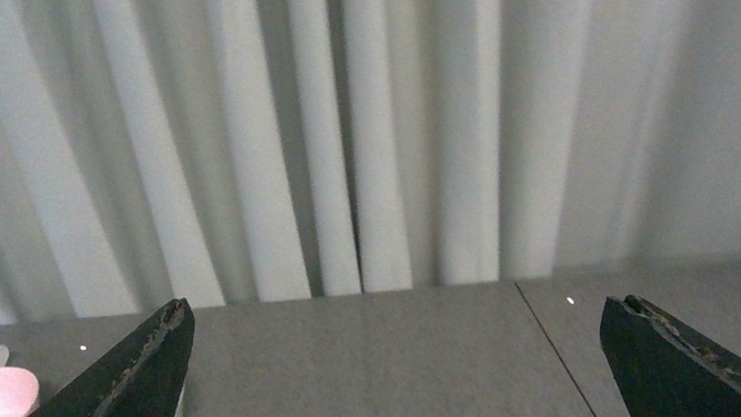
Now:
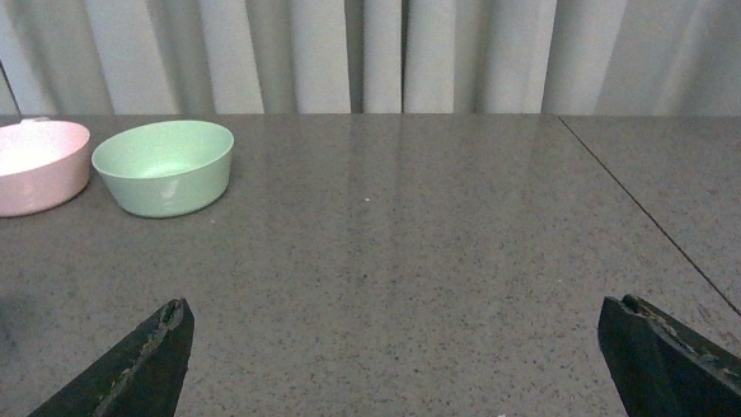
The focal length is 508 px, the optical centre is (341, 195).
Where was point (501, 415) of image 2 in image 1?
out of view
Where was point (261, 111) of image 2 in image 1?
[222, 303]
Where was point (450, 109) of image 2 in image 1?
[409, 286]
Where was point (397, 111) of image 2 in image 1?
[357, 291]
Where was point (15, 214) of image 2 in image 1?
out of view
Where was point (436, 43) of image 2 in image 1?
[387, 228]
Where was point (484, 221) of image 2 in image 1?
out of view
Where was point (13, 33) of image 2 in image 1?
out of view
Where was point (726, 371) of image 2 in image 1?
on the gripper
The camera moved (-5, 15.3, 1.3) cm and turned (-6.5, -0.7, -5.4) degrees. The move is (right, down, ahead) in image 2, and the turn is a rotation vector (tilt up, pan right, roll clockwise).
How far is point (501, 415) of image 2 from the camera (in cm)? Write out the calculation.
Match in image 1: out of view, so can't triangulate
Estimated depth ~ 25.7 cm
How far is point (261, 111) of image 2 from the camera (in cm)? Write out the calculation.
Match in image 1: (222, 303)
Lens distortion: small
Corrected for the turn = (222, 303) rotated by (6.5, 0.7, 5.4) degrees = (224, 233)
Shift in y = 233 - 111 = 122 px
Pixels from centre = 233 - 195 = 38 px
Depth = (focal length * move down - pixels from centre * move ahead) / shift = (508 * 15.3 - 38 * 1.3) / 122 = (7772.4 - 49.4) / 122 = 7723 / 122 = 63.3 cm
